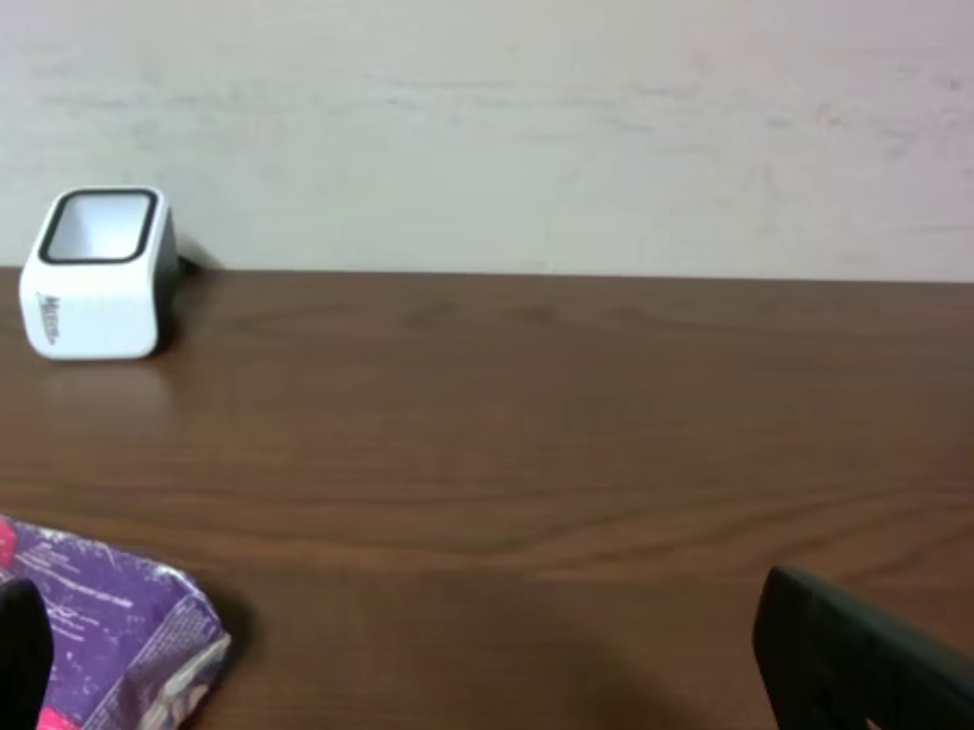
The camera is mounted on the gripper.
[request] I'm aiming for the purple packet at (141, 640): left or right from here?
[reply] Left.
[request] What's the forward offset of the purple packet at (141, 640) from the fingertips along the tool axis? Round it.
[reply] 9 cm.
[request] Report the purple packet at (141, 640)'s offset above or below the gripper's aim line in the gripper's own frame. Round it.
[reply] 9 cm down.
